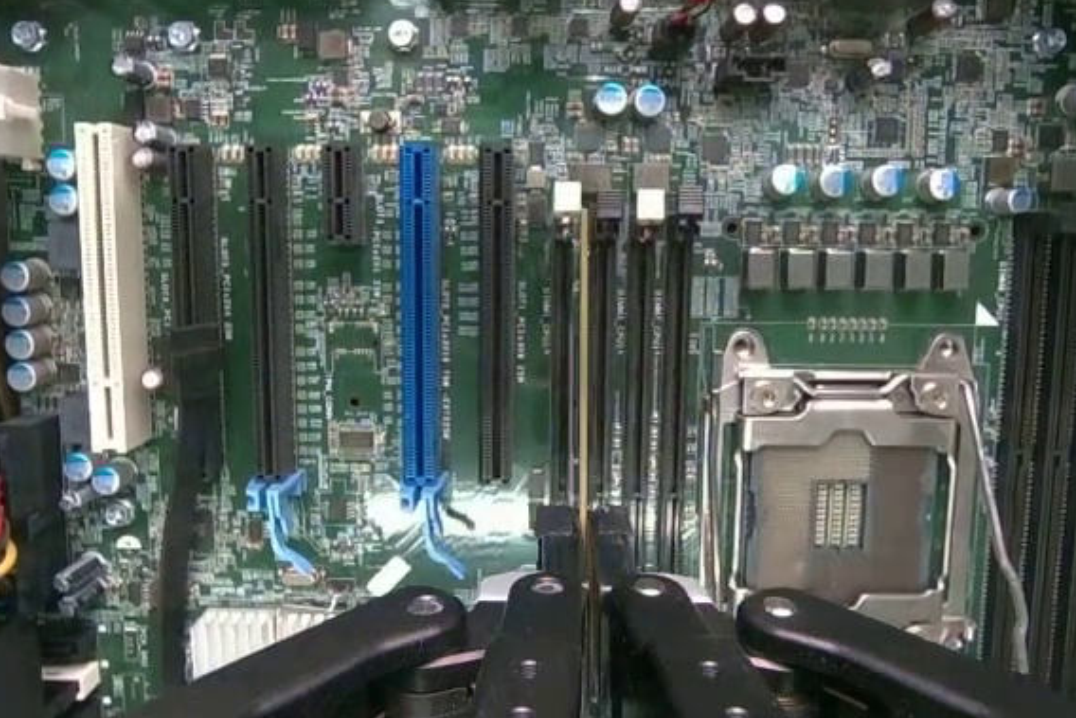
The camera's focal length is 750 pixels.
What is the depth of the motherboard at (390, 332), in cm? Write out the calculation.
Actual size ≈ 26.8 cm
Edges: (25, 352), (1011, 300)
Size in pixels = √((1011 − 25)² + (352 − 300)²) = 987 px
Depth = focal length × actual size / size in pixels = 750 × 26.8 / 987 = 20.4 cm
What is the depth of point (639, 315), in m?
0.202
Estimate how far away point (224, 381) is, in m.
0.207
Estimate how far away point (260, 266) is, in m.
0.197
